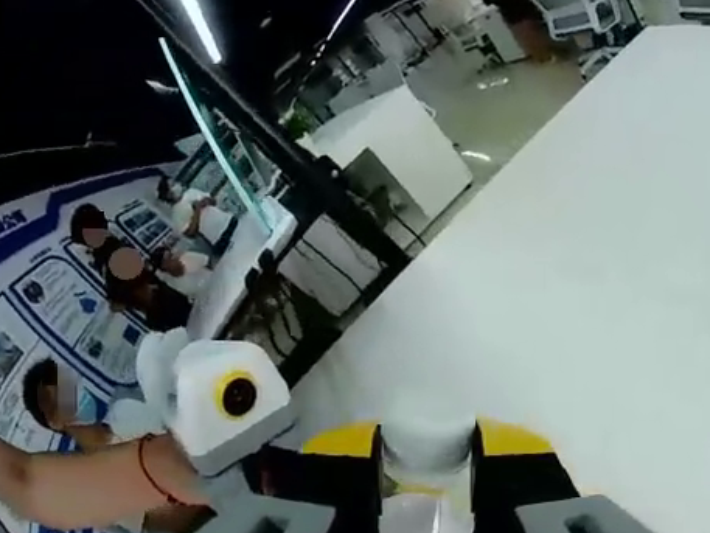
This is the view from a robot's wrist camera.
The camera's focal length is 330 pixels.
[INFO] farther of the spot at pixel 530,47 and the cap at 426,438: The spot at pixel 530,47.
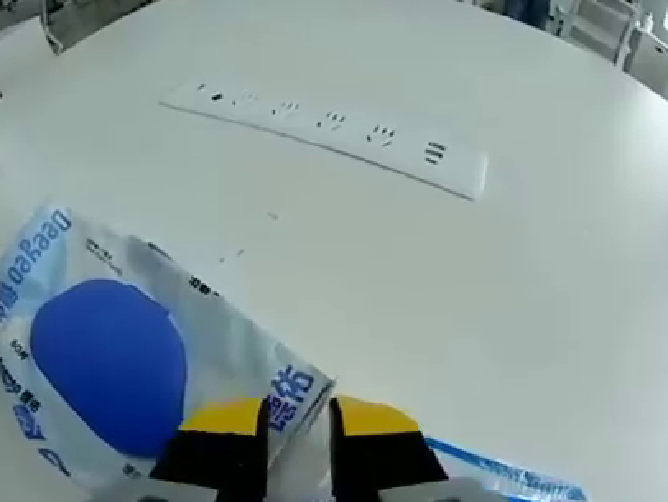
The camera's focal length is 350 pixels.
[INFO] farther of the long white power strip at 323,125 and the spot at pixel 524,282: The long white power strip at 323,125.
